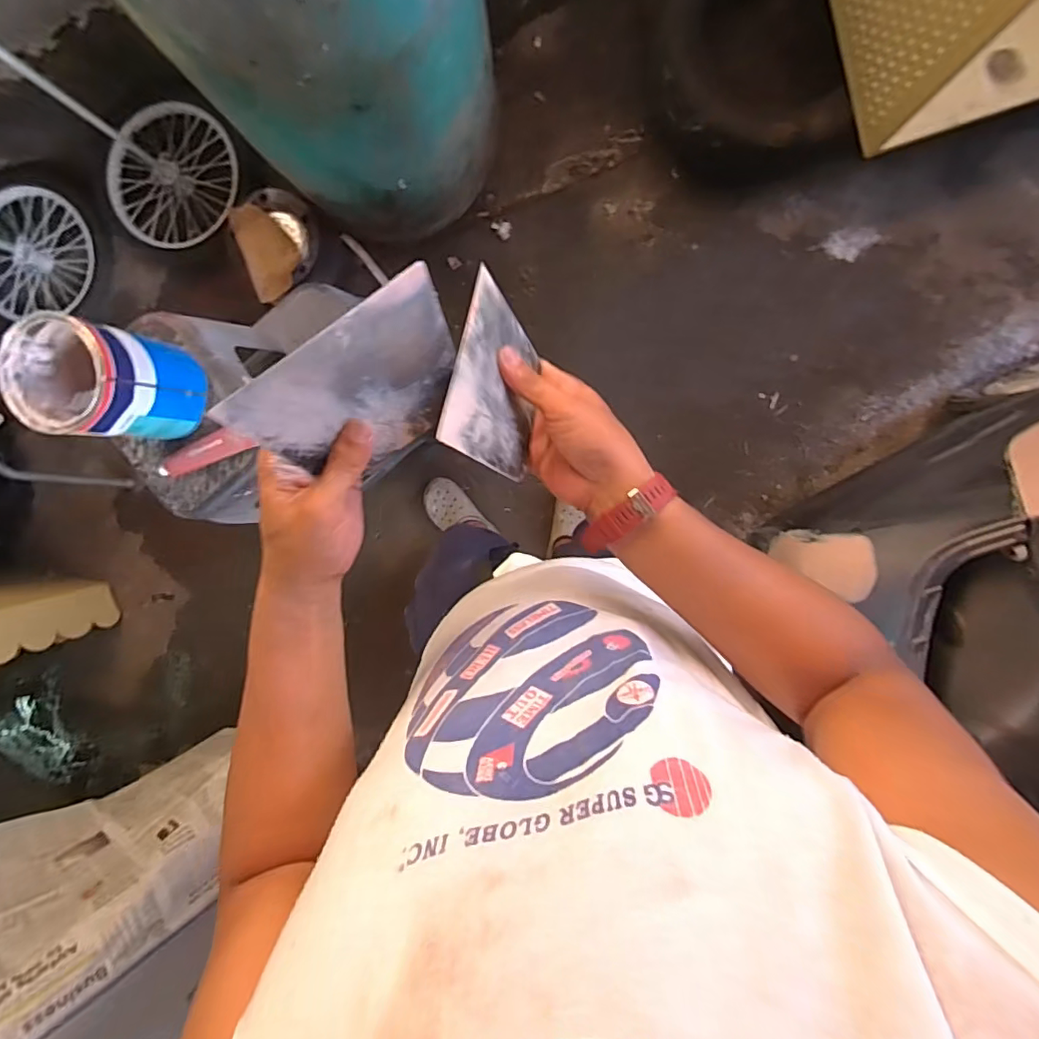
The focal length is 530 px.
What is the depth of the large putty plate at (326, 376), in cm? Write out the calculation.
Edges: (210, 420), (427, 265)
True size ≈ 17.1 cm
Size in pixels = √((427 − 210)² + (420 − 265)²) = 267 px
Distance from the camera = focal length × true size / size in pixels = 530 × 17.1 / 267 = 33.9 cm
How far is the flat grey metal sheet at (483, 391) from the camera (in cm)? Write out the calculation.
Edges: (490, 272), (445, 446)
True size ≈ 13.5 cm
Size in pixels = √((490 − 445)² + (446 − 272)²) = 180 px
Distance from the camera = focal length × true size / size in pixels = 530 × 13.5 / 180 = 39.8 cm
